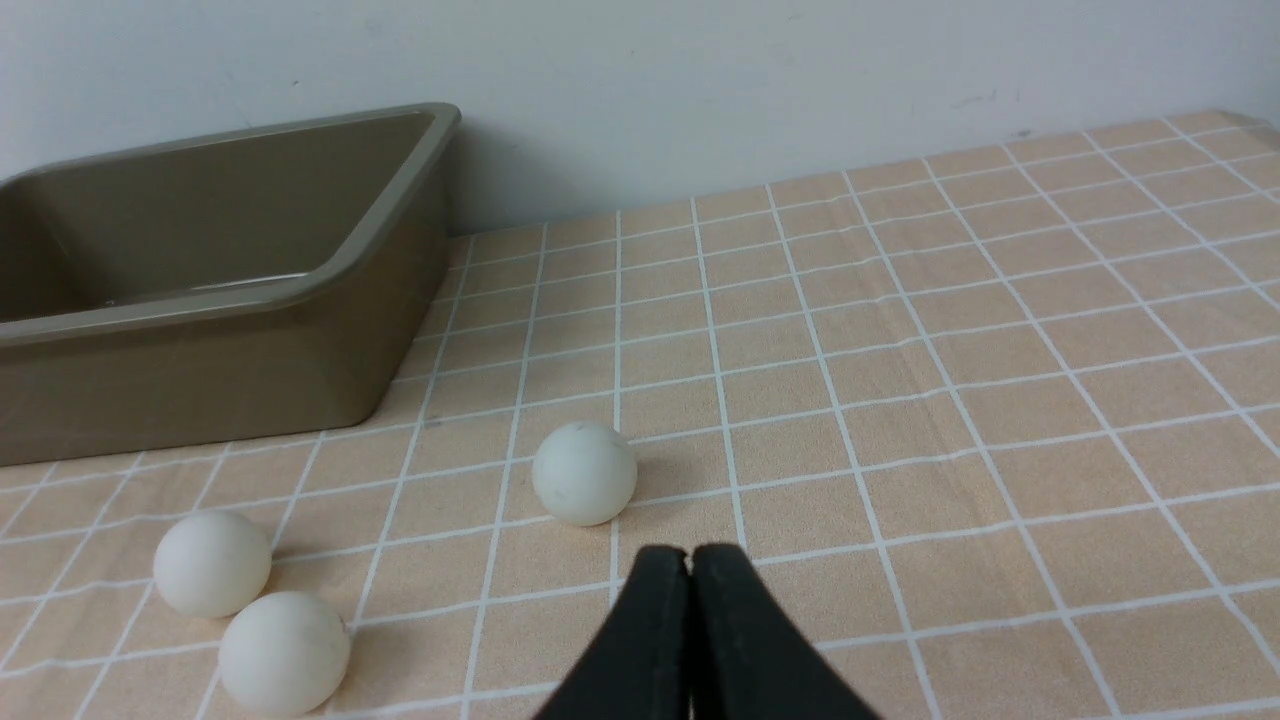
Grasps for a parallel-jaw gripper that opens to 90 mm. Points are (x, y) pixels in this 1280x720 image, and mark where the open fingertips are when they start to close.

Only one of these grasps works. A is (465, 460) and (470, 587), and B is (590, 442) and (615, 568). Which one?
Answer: B

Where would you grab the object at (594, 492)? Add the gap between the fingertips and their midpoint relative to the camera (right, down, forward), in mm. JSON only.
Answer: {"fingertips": [[488, 537], [691, 462]], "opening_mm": 83, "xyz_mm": [-26, 48, 351]}

